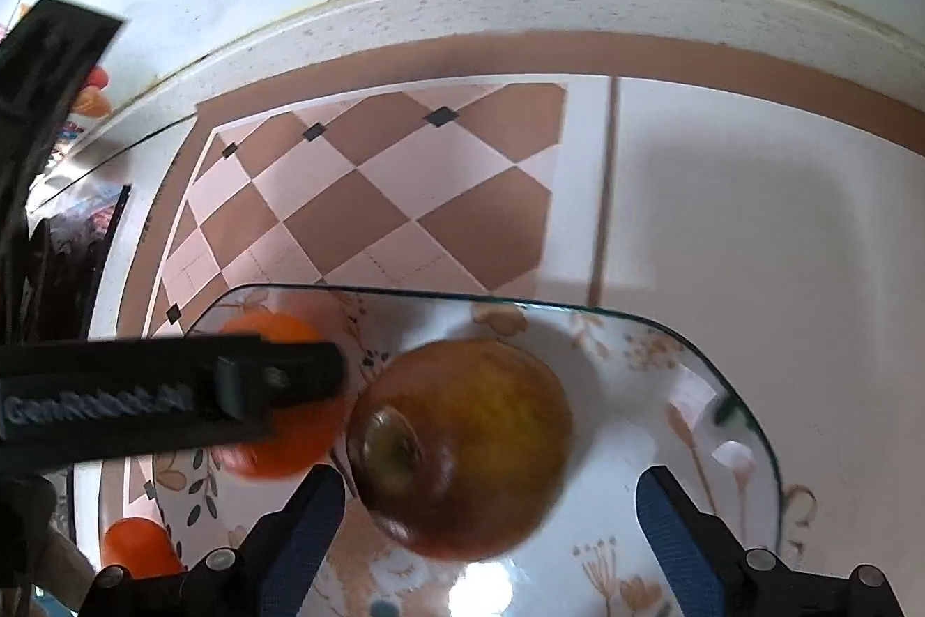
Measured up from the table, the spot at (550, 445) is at 2.0 inches.
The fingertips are 1.1 inches off the table.
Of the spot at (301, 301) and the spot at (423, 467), the spot at (423, 467) is higher.
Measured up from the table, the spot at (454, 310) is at 1.1 inches.
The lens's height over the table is 6.2 inches.
